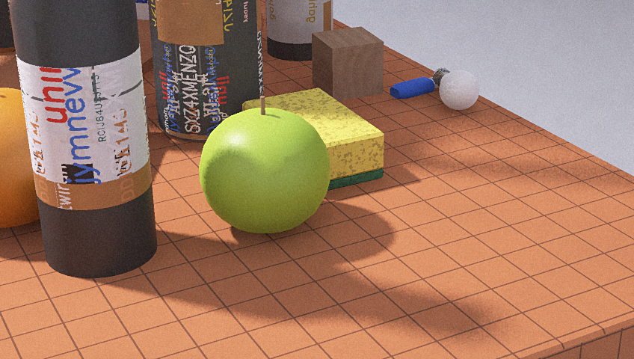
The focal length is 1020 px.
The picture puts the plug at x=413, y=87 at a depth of 75.3 centimetres.
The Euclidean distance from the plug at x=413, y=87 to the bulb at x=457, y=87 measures 4.5 centimetres.
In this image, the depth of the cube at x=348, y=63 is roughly 74.4 centimetres.
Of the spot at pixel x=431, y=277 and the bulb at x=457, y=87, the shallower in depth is the spot at pixel x=431, y=277.
